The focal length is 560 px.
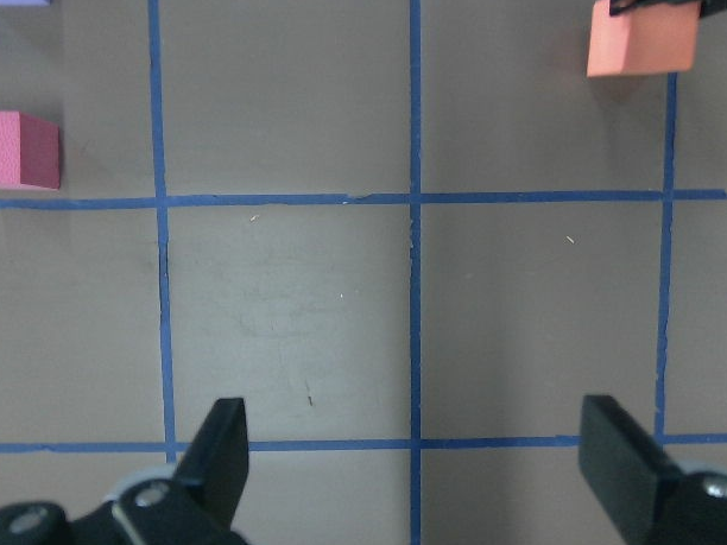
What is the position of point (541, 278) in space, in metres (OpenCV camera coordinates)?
(0.169, 0.006, 0.527)

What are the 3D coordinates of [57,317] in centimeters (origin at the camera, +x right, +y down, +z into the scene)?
(-29.3, 4.3, 53.7)

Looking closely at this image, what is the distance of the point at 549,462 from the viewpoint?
1.781 feet

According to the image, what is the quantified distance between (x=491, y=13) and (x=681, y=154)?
0.728 ft

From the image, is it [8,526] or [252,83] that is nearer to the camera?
[8,526]

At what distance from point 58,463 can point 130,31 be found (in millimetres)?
420

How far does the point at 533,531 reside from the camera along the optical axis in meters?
0.55

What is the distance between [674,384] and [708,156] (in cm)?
22.0

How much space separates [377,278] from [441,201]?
0.311 feet

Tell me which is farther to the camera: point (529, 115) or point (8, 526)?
point (529, 115)

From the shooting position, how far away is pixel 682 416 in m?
0.54

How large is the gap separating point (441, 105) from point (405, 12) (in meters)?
0.09

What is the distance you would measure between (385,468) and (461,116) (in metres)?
0.35

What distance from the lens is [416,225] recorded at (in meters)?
0.53

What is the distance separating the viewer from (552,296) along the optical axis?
1.734 ft

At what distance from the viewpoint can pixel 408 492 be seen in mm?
547

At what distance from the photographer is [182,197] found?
526 millimetres

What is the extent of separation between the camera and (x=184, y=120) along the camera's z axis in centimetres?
51.9

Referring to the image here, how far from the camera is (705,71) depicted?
1.669 feet

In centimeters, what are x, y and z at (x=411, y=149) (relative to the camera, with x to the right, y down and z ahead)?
(4.5, -11.6, 51.9)

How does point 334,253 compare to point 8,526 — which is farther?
point 334,253
